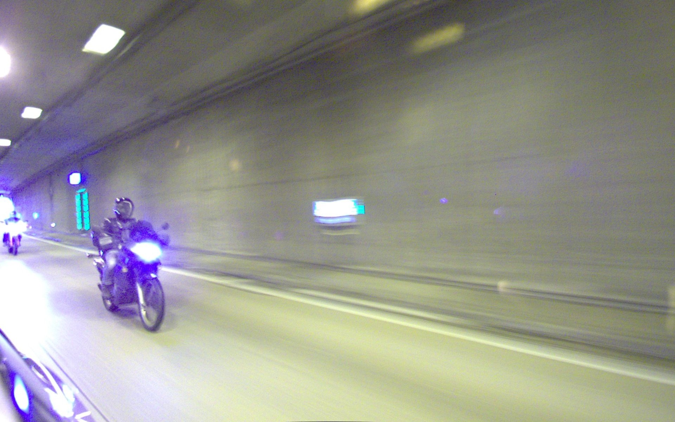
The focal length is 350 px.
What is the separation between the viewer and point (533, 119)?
16.7ft

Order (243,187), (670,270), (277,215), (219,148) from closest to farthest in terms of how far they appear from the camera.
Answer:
(670,270) → (277,215) → (243,187) → (219,148)

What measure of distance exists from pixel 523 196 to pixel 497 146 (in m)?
0.83

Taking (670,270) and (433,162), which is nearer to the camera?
(670,270)

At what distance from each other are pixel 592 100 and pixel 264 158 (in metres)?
7.00

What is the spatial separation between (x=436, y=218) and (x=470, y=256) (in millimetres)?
822

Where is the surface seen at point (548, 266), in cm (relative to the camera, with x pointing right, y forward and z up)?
(312, 508, -80)

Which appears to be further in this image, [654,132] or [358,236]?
[358,236]

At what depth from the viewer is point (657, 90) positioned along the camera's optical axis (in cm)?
427

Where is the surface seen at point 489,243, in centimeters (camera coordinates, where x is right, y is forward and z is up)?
(253, 563, -53)

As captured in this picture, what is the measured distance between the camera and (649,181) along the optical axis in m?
4.33

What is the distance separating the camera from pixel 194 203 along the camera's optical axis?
1182 centimetres

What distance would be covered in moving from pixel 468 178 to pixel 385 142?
176cm

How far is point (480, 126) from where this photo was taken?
5561 millimetres

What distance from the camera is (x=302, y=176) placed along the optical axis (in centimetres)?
826

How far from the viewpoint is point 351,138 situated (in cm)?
735

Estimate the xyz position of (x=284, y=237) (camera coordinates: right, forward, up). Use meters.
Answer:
(-1.20, 8.80, -0.67)

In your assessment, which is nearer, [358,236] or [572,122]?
[572,122]

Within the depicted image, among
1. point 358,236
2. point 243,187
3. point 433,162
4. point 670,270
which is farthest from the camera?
point 243,187

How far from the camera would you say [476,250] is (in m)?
5.74

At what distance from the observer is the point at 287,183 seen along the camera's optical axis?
8699 millimetres

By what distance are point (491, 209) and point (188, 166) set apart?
9873 millimetres

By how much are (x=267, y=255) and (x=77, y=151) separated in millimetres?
17252
